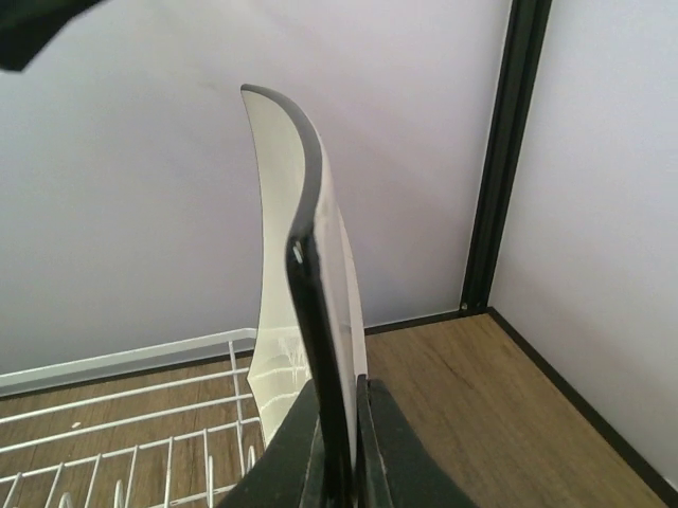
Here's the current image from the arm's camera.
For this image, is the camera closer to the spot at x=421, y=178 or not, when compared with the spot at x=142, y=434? No
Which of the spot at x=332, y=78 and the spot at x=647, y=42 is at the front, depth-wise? The spot at x=647, y=42
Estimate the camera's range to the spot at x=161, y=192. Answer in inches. Approx. 17.3 inches
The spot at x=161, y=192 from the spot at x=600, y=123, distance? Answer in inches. Approx. 17.6 inches
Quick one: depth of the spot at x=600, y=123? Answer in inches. Approx. 15.5 inches
